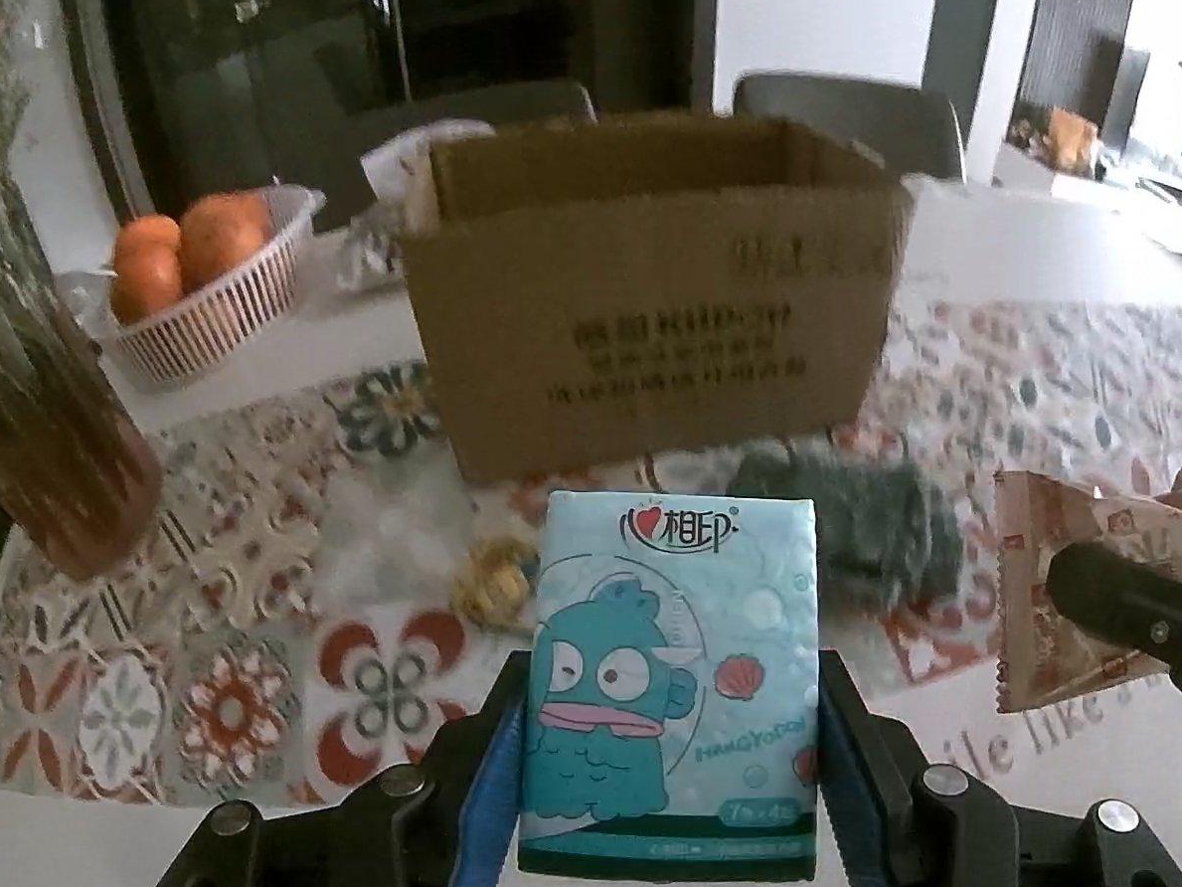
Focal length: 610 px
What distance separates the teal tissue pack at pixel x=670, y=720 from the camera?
From the viewpoint of this photo, the teal tissue pack at pixel x=670, y=720 is 9.7 cm away.
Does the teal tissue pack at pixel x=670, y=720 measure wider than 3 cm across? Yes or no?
Yes
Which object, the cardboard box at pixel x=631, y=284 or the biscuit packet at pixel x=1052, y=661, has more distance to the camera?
Comparing the biscuit packet at pixel x=1052, y=661 and the cardboard box at pixel x=631, y=284, the more distant object is the cardboard box.
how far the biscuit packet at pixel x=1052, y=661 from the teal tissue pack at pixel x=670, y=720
The vector from the biscuit packet at pixel x=1052, y=661 to the teal tissue pack at pixel x=670, y=720 has a length of 10.0 cm.
